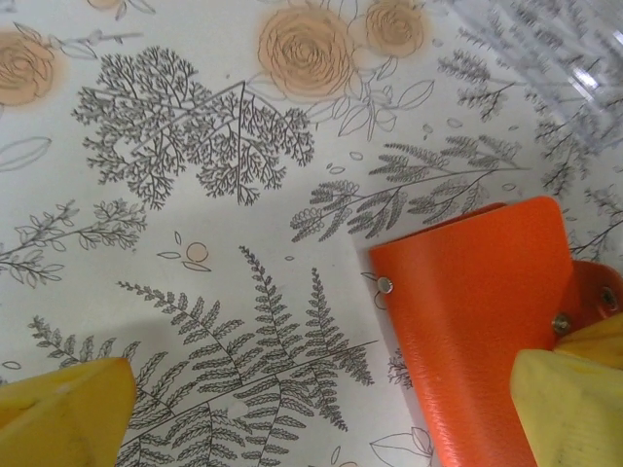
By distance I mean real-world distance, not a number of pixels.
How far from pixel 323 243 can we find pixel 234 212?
0.036 meters

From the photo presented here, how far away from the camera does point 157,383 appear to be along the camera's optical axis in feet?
0.427

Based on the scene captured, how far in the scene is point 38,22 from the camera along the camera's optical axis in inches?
5.28

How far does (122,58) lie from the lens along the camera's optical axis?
139 millimetres

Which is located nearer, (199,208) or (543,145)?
(199,208)

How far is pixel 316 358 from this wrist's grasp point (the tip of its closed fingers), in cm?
5.0

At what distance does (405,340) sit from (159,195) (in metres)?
0.105

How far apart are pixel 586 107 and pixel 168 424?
0.225m

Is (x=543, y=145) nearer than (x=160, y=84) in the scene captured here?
No

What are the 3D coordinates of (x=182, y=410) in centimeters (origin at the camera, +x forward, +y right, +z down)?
(13.1, -4.6, 6.1)

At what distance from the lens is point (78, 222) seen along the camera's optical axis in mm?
130

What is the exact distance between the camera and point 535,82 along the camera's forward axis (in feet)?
0.571

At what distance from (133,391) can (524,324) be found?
13.3 centimetres

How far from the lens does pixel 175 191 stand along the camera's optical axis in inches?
5.43

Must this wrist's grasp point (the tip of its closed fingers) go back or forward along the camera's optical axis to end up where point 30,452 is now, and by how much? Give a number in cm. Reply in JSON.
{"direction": "back", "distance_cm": 3.1}

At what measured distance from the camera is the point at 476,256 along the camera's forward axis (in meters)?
0.141

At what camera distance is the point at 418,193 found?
157mm

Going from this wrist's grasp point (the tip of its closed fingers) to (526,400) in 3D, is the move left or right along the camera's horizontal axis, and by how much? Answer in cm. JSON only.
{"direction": "right", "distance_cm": 4.8}

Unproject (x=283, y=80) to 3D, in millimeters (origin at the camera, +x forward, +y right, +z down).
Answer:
(150, -12, -61)

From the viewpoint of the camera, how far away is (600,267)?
149 mm

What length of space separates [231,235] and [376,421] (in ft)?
0.294

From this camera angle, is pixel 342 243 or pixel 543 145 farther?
pixel 543 145

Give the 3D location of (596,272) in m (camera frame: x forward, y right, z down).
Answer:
(0.149, 0.111, 0.015)

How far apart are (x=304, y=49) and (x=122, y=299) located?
0.387ft

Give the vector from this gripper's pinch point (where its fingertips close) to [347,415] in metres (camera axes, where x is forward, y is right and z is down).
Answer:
(0.048, 0.010, 0.034)
